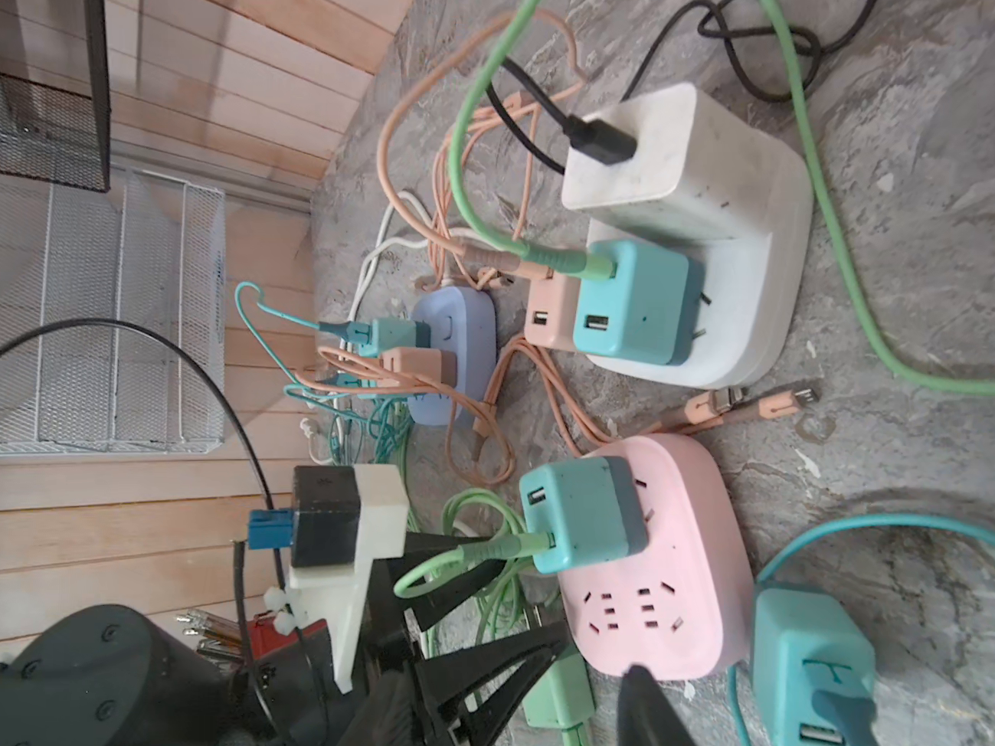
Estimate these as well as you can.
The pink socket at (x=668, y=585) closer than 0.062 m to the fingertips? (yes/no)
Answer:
No
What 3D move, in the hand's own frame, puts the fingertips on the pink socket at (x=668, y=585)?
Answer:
Right 0.072 m, down 0.072 m, forward 0.098 m
